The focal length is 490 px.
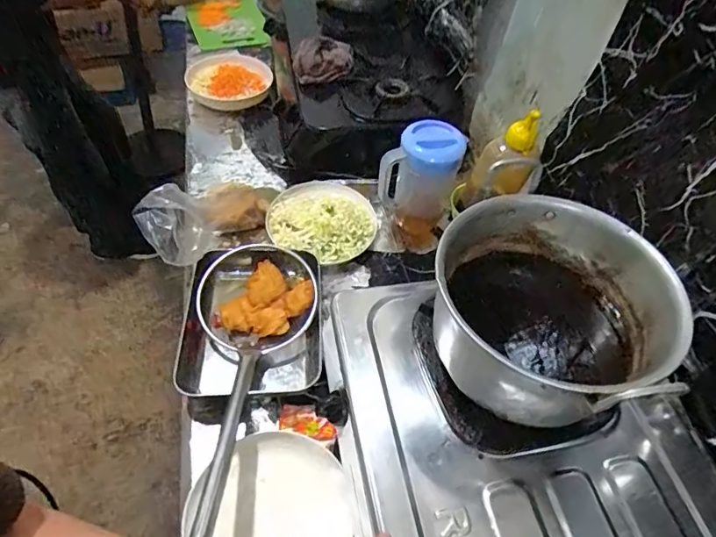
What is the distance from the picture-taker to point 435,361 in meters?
0.592

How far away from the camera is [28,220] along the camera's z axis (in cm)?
206.8

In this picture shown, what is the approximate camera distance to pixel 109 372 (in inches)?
63.64

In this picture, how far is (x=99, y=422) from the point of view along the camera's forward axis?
1519mm

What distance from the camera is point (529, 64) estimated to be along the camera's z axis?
851mm

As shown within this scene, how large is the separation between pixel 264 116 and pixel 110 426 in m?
1.079

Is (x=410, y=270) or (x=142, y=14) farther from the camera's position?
(x=142, y=14)

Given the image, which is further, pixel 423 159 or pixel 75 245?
pixel 75 245

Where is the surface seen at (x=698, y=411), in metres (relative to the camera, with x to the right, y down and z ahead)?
(0.405, 0.170, 0.583)

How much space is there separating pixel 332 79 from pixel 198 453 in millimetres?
748

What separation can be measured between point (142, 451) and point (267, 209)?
1.003 meters

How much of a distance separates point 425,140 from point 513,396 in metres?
0.475

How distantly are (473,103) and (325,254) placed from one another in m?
0.486

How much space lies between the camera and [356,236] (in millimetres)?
862

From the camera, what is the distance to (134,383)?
62.86 inches

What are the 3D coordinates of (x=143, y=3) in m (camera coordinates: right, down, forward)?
(-0.711, -0.876, 1.627)

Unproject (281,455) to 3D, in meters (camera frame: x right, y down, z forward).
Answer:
(-0.098, 0.240, 0.630)

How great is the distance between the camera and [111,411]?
1.551 meters

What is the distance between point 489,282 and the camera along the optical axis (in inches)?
26.42

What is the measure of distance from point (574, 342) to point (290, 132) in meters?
0.736

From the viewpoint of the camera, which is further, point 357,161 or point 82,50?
point 82,50

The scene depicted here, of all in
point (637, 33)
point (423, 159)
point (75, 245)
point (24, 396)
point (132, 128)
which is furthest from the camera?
point (132, 128)

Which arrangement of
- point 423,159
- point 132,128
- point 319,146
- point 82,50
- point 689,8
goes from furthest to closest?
point 132,128 → point 82,50 → point 319,146 → point 423,159 → point 689,8
